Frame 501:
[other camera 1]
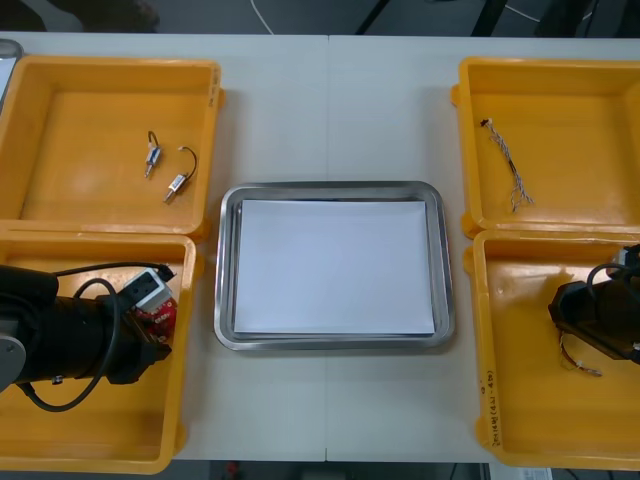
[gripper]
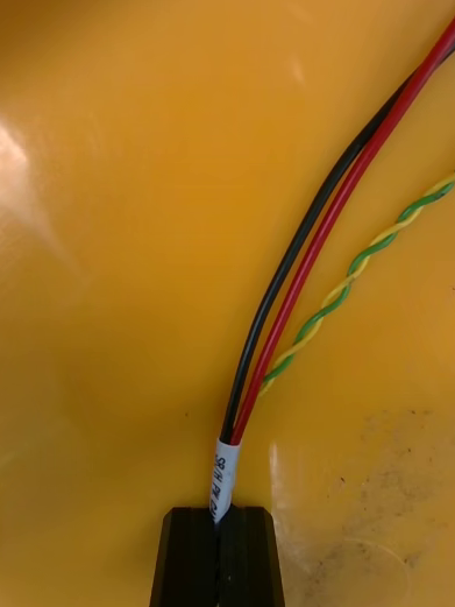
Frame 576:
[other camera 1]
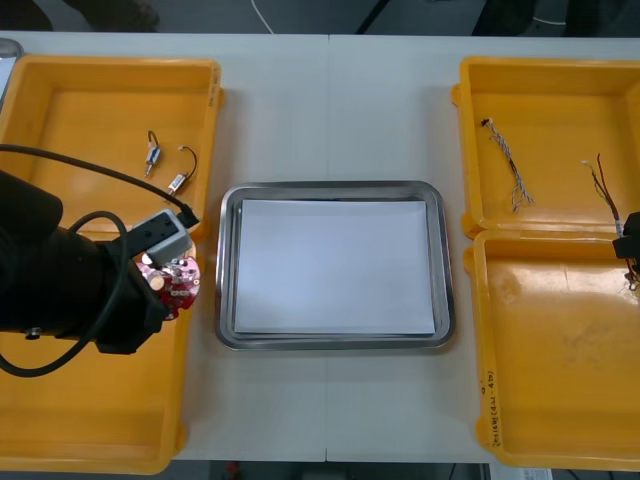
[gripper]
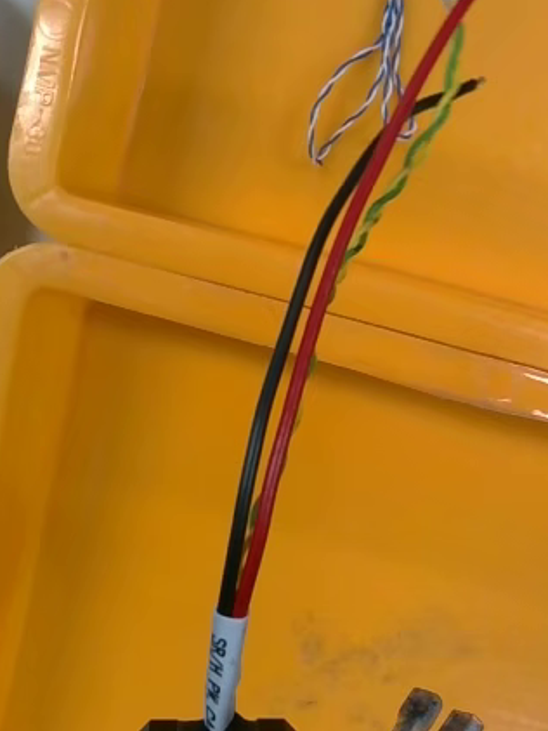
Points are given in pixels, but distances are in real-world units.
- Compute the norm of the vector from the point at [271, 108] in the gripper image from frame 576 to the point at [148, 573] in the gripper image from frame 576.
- 8.0in
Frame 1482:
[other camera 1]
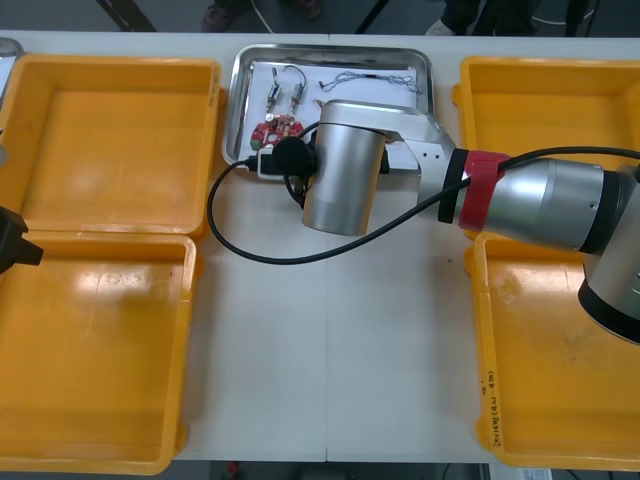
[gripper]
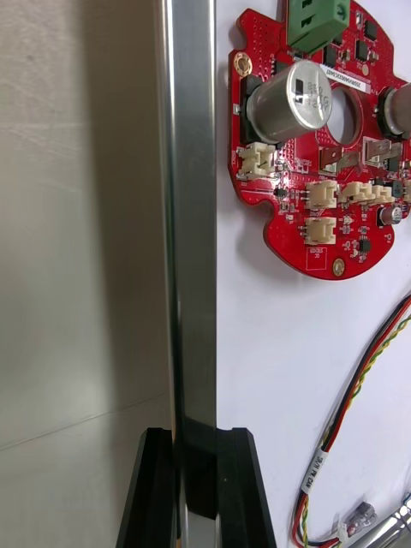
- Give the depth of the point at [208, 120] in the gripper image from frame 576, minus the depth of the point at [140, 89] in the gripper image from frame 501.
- 8.3in
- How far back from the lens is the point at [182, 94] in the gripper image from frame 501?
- 2.7in
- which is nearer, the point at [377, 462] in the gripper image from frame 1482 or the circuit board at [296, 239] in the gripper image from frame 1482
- The circuit board at [296, 239] in the gripper image from frame 1482
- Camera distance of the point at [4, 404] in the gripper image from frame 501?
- 3.5in
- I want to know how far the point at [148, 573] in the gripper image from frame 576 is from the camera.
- 11.9in
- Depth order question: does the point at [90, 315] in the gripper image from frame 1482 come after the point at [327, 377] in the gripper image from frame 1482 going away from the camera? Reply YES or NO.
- NO
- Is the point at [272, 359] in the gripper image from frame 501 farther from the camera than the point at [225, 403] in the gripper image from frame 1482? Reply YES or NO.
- NO
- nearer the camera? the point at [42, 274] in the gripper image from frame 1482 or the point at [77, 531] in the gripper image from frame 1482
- The point at [42, 274] in the gripper image from frame 1482
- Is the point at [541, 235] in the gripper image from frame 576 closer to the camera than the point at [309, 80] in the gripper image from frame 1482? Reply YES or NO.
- NO
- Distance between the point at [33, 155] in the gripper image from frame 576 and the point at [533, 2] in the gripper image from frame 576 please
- 7.6in
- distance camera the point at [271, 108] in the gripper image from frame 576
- 10.9in
